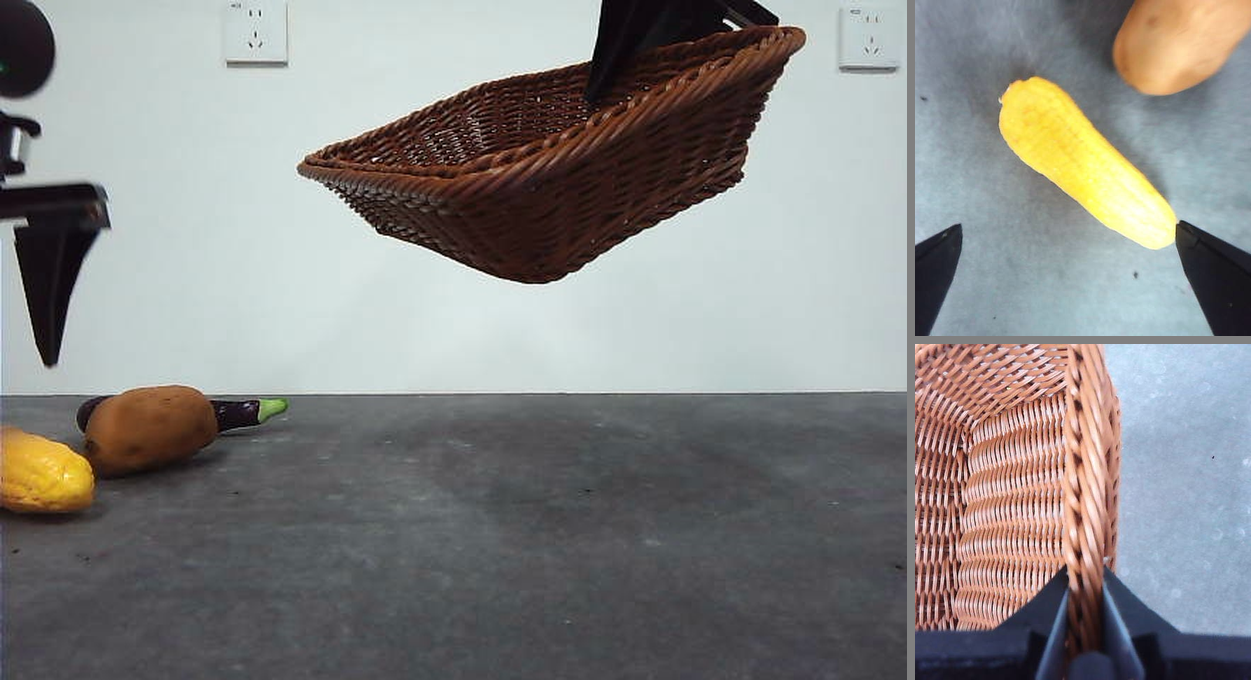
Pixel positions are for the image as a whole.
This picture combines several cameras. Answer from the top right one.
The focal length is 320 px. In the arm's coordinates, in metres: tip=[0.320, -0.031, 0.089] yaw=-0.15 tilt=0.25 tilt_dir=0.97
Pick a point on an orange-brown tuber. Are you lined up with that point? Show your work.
Orange-brown tuber: at (1180, 41)
Spot straight below the gripper: (1056, 193)
Offset right in the image ≈ 0.057 m
Offset up in the image ≈ 0.084 m
Image right, in the arm's axes = (cos(yaw), sin(yaw)) = (cos(-0.15), sin(-0.15)) = (0.989, -0.149)
Image up, in the arm's axes = (-sin(yaw), cos(yaw)) = (0.149, 0.989)
Move = offset right × image right + offset up × image up = 0.057 × (0.989, -0.149) + 0.084 × (0.149, 0.989) = (0.069, 0.075) m
New position = tip + move = (0.320, -0.031) + (0.069, 0.075) = (0.389, 0.044) m
Length of the move = √(0.069² + 0.075²) = 0.102 m
Lined up (within 0.02 m)? 0.102 ≥ 0.02, so no
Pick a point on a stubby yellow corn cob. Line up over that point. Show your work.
Stubby yellow corn cob: at (1082, 160)
Spot straight below the gripper: (1056, 193)
Offset right in the image ≈ 0.012 m
Offset up in the image ≈ 0.026 m
Image right, in the arm's axes = (cos(yaw), sin(yaw)) = (cos(-0.15), sin(-0.15)) = (0.989, -0.149)
Image up, in the arm's axes = (-sin(yaw), cos(yaw)) = (0.149, 0.989)
Move = offset right × image right + offset up × image up = 0.012 × (0.989, -0.149) + 0.026 × (0.149, 0.989) = (0.016, 0.024) m
New position = tip + move = (0.320, -0.031) + (0.016, 0.024) = (0.336, -0.007) m
Length of the move = √(0.016² + 0.024²) = 0.029 m
Lined up already (within 0.02 m)? 0.029 ≥ 0.02, so no
